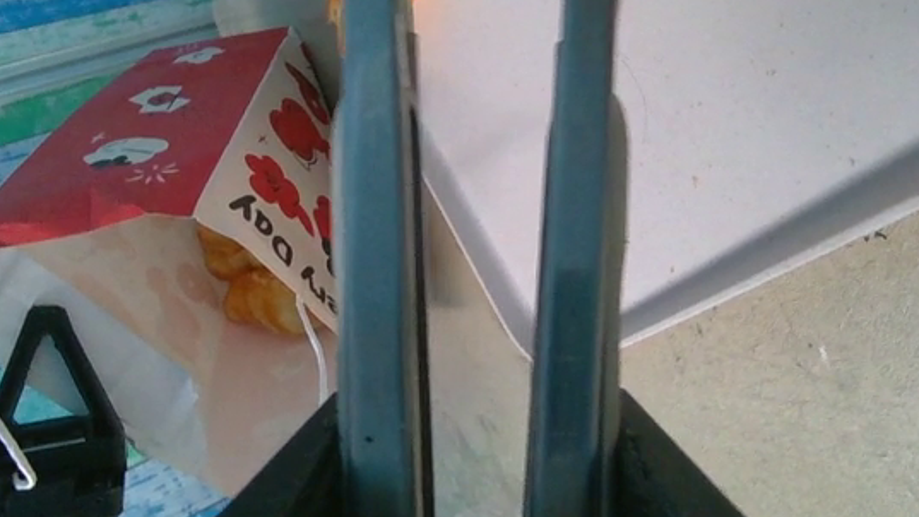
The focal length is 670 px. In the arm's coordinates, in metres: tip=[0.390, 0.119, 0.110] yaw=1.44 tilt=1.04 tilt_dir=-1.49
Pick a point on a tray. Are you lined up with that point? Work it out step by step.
Tray: at (777, 11)
Spot straight below the gripper: (871, 209)
Gap right in the image ≈ -0.039 m
Gap up in the image ≈ 0.025 m
Image right, in the arm's axes = (cos(yaw), sin(yaw)) = (cos(1.44), sin(1.44)) = (0.130, 0.991)
Image up, in the arm's axes = (-sin(yaw), cos(yaw)) = (-0.991, 0.130)
Move = gap right × image right + gap up × image up = -0.039 × (0.130, 0.991) + 0.025 × (-0.991, 0.130) = (-0.030, -0.035) m
Goal = tip + move = (0.390, 0.119) + (-0.030, -0.035) = (0.360, 0.084) m
Distance to move = √((-0.030)² + (-0.035)²) = 0.046 m
Lined up (within 0.02 m)? 0.046 ≥ 0.02, so no
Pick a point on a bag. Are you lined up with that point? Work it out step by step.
Bag: at (146, 129)
Spot straight below the gripper: (871, 209)
Gap right in the image ≈ -0.312 m
Gap up in the image ≈ -0.111 m (measured parallel to the ground, though from here the point appears above the landing spot)
Image right, in the arm's axes = (cos(yaw), sin(yaw)) = (cos(1.44), sin(1.44)) = (0.130, 0.991)
Image up, in the arm's axes = (-sin(yaw), cos(yaw)) = (-0.991, 0.130)
Move = gap right × image right + gap up × image up = -0.312 × (0.130, 0.991) + (-0.111) × (-0.991, 0.130) = (0.069, -0.324) m
Goal = tip + move = (0.390, 0.119) + (0.069, -0.324) = (0.459, -0.205) m
Distance to move = √(0.069² + (-0.324)²) = 0.331 m
Lined up (within 0.02 m)? 0.331 ≥ 0.02, so no
